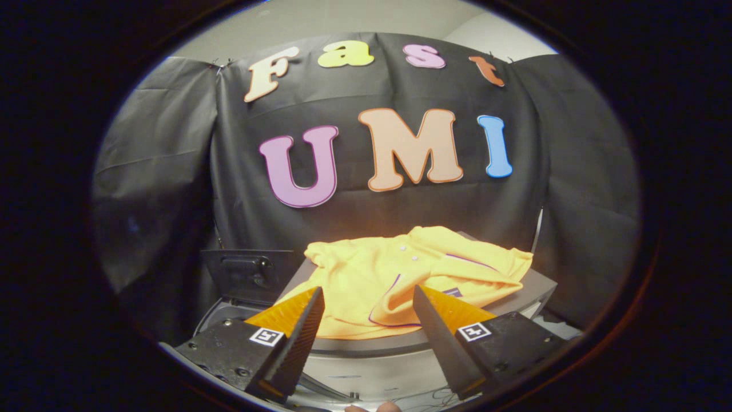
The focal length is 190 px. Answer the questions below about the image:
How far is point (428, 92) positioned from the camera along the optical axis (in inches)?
19.81

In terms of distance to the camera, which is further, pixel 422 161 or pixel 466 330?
pixel 422 161

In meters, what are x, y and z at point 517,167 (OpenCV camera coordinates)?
(0.614, -0.220, 0.575)

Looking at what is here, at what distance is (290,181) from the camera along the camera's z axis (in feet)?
1.974

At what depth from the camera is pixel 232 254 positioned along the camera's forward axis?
383mm

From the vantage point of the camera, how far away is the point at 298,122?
0.529 meters

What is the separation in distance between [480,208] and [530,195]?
0.316 m

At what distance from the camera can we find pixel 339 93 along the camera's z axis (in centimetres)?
50.2

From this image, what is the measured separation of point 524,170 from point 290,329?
0.909m

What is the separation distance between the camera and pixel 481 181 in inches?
22.99

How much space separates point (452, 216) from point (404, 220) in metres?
0.176

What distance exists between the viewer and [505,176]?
0.583 m

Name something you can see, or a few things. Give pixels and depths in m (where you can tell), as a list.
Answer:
- yellow shirt [394, 280]
- grey washing machine [532, 289]
- dark raised lid [246, 274]: 0.399 m

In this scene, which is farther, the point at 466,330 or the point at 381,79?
the point at 381,79

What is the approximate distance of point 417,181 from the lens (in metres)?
0.576

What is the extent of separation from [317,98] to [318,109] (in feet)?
0.181

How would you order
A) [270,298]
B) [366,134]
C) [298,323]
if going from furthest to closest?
[366,134] > [270,298] > [298,323]

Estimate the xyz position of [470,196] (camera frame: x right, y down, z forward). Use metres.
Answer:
(0.359, -0.069, 0.596)
